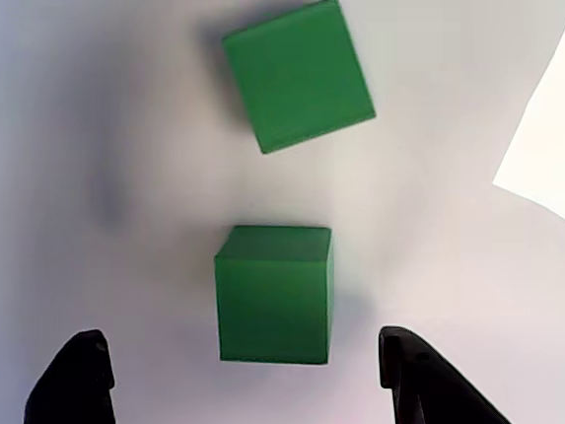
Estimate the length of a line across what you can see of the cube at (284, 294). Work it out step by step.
True size: about 2.2 cm
Edge pixels: (216, 294), (331, 294)
Apparent size = 331 - 216 = 115 px
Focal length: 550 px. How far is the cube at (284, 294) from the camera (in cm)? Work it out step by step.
Depth = focal length * true size / apparent size = 550 * 2.2 / 115 = 10.5 cm
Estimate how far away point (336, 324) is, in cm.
13.0
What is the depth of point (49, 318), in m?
0.134
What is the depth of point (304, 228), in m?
0.124
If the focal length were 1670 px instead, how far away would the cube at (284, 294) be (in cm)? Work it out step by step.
Depth = focal length * true size / apparent size = 1670 * 2.2 / 115 = 31.9 cm
